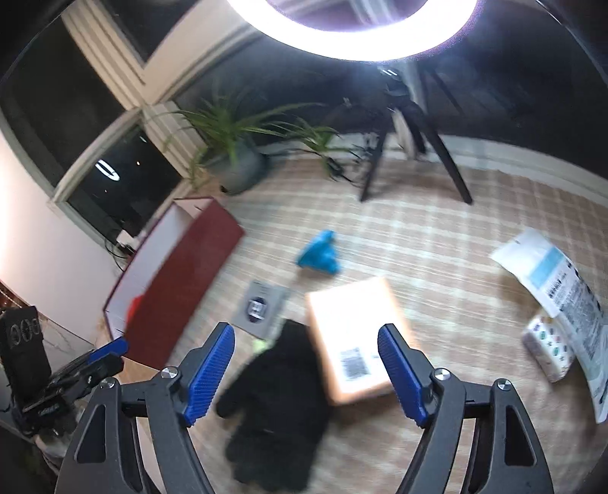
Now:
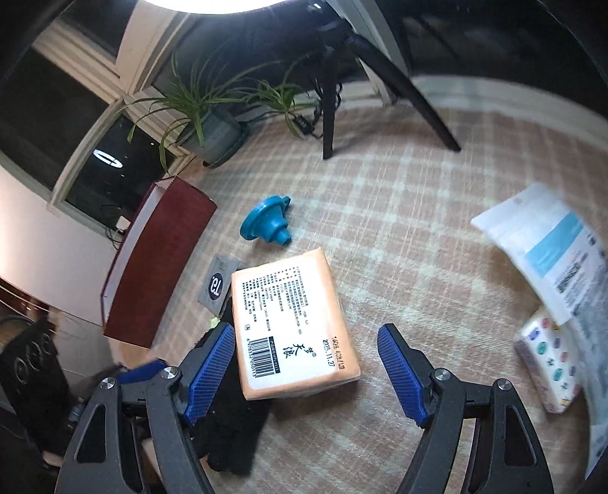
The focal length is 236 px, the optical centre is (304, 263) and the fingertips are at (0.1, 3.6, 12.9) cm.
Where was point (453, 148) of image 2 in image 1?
[468, 201]
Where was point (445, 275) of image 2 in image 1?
[470, 296]
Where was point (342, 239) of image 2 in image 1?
[387, 270]
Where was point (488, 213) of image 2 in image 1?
[500, 251]
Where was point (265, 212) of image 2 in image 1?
[322, 243]
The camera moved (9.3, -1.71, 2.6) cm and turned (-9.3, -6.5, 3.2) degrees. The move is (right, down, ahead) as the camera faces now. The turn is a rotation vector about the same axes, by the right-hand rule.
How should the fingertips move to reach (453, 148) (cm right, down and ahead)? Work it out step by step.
Same point in image 1: (468, 201)
Lens distortion: too large to triangulate
Depth by eye ≈ 19.7 cm
Right of the camera ≈ 16.3 cm
Down from the camera ≈ -12.6 cm
Offset = (right, down, depth) - fingertips = (16.3, -12.6, 19.7) - (0.1, 3.6, 12.9) = (16.2, -16.2, 6.8) cm
Between the fingers? no
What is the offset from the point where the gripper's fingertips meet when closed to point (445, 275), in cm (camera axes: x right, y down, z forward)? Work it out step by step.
Same point in image 1: (470, 296)
Lens distortion: too large to triangulate
Depth by eye ≈ 16.6 cm
Right of the camera ≈ 11.4 cm
Down from the camera ≈ 1.0 cm
Offset = (right, down, depth) - fingertips = (11.4, 1.0, 16.6) - (0.1, 3.6, 12.9) = (11.3, -2.6, 3.7) cm
Between the fingers? no
